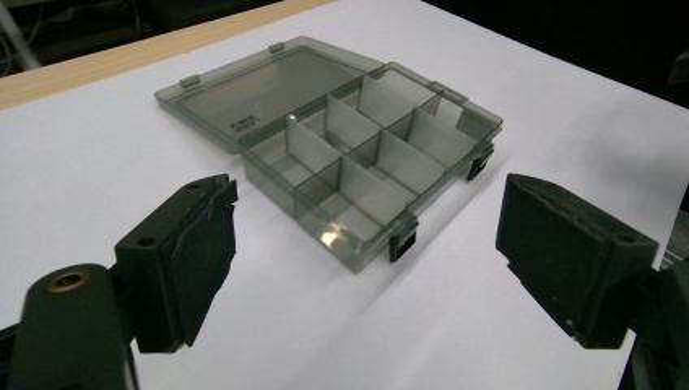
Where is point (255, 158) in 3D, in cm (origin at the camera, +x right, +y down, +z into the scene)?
(-6.4, -2.7, 25.5)

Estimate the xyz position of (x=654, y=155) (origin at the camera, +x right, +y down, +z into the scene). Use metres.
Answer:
(0.333, -0.043, 0.377)

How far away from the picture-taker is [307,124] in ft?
1.06

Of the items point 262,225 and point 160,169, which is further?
point 160,169

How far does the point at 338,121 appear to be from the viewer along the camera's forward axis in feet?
1.05

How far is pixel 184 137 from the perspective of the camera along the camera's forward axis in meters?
0.32

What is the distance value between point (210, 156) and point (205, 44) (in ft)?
0.68

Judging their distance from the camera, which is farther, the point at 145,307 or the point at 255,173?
the point at 255,173

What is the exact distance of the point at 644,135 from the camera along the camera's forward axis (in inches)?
15.72

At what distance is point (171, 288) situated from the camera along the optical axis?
71 mm

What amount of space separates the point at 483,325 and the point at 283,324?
0.425 ft

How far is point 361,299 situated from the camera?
0.23 meters

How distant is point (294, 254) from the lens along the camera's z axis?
0.824 feet

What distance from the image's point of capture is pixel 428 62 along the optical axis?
0.46 m

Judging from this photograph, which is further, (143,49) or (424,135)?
(143,49)

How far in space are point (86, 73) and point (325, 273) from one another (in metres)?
0.34

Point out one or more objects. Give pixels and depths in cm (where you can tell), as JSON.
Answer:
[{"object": "box", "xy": [369, 166]}, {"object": "latch", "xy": [402, 239], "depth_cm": 24.0}]

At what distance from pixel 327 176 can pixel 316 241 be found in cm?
4.9
